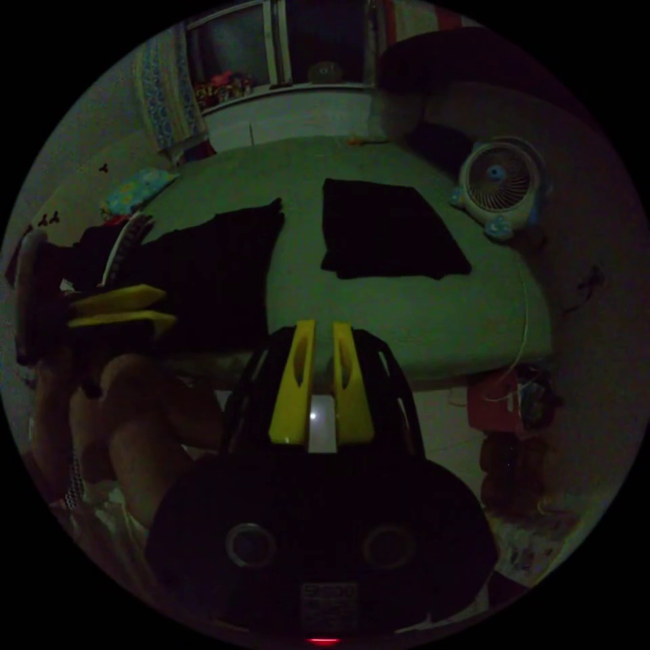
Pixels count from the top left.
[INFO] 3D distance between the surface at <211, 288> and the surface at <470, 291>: 22 in
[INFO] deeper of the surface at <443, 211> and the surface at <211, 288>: The surface at <443, 211>
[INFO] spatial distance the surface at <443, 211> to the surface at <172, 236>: 35 in
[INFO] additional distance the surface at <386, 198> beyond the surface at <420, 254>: 4 in
